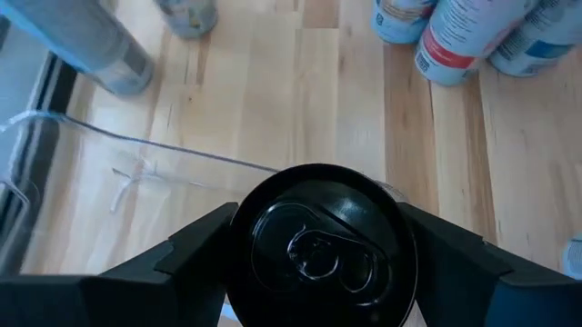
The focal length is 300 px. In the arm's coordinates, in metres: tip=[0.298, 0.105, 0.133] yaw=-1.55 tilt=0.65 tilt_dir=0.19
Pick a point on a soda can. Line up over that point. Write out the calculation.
Soda can: at (317, 245)
Spot straight below the gripper: (320, 217)
Error right in the picture ≈ 0.000 m
Error up in the picture ≈ -0.011 m
Picture right, in the arm's axes = (cos(yaw), sin(yaw)) = (cos(-1.55), sin(-1.55)) = (0.021, -1.000)
Picture up, in the arm's axes = (-sin(yaw), cos(yaw)) = (1.000, 0.021)
Move = error right · picture right + error up · picture up = 0.000 · (0.021, -1.000) + (-0.011) · (1.000, 0.021) = (-0.011, 0.000) m
Goal = tip + move = (0.298, 0.105) + (-0.011, 0.000) = (0.287, 0.105) m
Length of the move = √((-0.011)² + 0.000²) = 0.011 m
Already lined up (within 0.02 m)? 0.011 < 0.02, so yes
